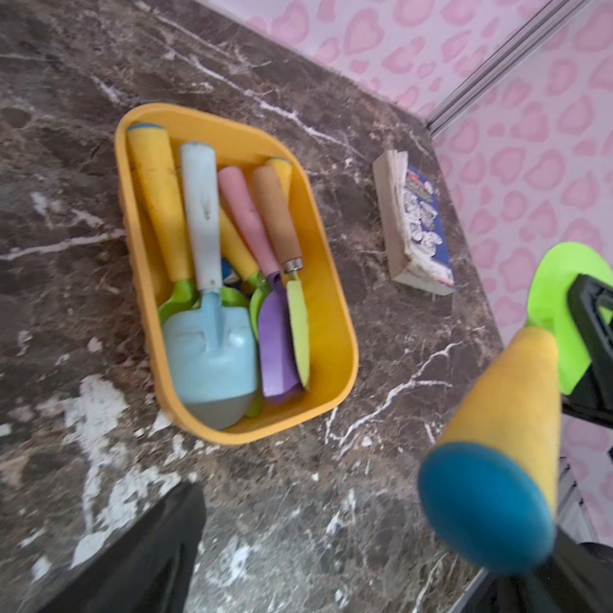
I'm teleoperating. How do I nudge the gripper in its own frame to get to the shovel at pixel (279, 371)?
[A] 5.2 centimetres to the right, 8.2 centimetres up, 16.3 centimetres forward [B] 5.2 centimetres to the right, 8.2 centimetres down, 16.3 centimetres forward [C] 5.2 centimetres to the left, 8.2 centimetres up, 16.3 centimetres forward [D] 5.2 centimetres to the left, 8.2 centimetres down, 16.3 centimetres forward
[D] 5.2 centimetres to the left, 8.2 centimetres down, 16.3 centimetres forward
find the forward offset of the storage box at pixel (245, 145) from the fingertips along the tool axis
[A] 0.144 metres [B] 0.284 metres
[B] 0.284 metres
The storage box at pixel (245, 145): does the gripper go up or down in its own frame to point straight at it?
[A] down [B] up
[B] up
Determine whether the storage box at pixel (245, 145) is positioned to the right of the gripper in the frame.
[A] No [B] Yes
[A] No
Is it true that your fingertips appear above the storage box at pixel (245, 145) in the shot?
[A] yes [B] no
[B] no
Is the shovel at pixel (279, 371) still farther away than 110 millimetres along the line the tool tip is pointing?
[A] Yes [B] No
[A] Yes
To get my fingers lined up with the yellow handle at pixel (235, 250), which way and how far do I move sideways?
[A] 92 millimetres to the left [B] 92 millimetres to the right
[A] 92 millimetres to the left
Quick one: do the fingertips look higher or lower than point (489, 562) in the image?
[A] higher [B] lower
[A] higher
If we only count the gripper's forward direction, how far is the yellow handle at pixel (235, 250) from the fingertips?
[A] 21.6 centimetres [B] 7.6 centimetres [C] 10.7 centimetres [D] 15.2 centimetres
[A] 21.6 centimetres
